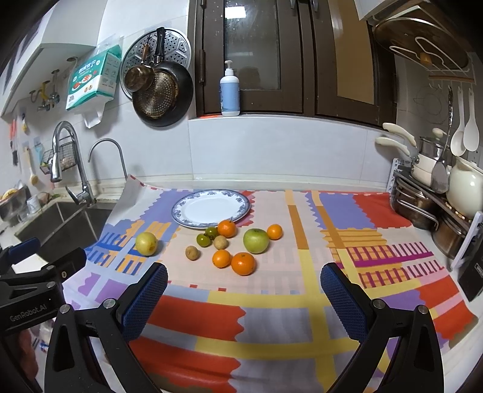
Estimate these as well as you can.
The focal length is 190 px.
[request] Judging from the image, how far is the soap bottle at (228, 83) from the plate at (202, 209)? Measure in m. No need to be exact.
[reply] 0.38 m
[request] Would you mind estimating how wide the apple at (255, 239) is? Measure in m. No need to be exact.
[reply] 0.05 m
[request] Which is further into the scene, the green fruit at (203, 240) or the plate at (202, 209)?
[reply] the plate
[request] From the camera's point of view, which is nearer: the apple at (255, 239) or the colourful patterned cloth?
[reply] the colourful patterned cloth
